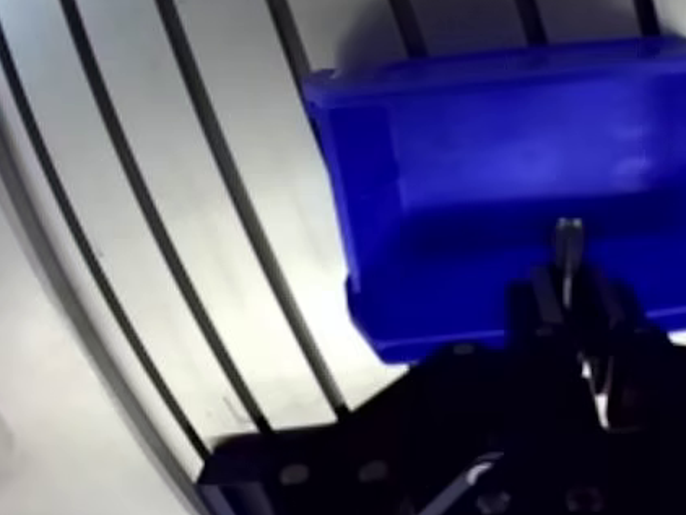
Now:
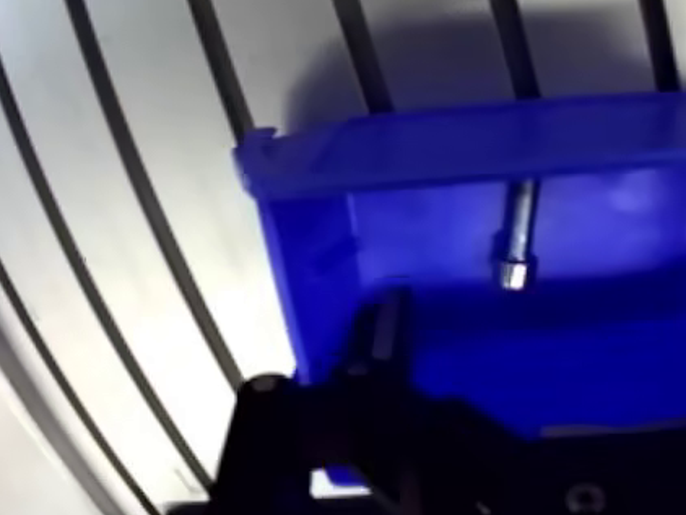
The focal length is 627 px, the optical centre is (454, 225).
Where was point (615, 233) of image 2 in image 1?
[613, 156]
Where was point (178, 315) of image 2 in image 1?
[237, 243]
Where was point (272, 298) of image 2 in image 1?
[322, 221]
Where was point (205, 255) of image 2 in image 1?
[265, 185]
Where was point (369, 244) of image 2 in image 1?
[408, 169]
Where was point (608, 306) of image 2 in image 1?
[611, 222]
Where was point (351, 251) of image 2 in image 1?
[393, 174]
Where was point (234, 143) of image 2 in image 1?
[296, 91]
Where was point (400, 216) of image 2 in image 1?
[434, 144]
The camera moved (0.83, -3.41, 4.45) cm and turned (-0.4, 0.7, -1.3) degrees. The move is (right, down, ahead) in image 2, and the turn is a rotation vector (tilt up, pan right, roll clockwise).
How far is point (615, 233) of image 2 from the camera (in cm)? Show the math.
In image 1: (613, 156)
Lens distortion: small
Corrected for the turn = (613, 156) rotated by (0.4, -0.7, 1.3) degrees = (607, 155)
Parallax in y = 155 - 233 = -78 px
Pixels from centre = 155 - 225 = -70 px
Depth = (focal length × move down - pixels from centre × move ahead) / parallax = (627 × (-3.41) - (-70) × 4.45) / (-78) = (-2138.07 - (-311.5)) / (-78) = -1826.57 / (-78) = 23.4 cm
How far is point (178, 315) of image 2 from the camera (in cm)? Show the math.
In image 1: (237, 243)
Lens distortion: too large to triangulate
Estimated depth ≈ 24.5 cm
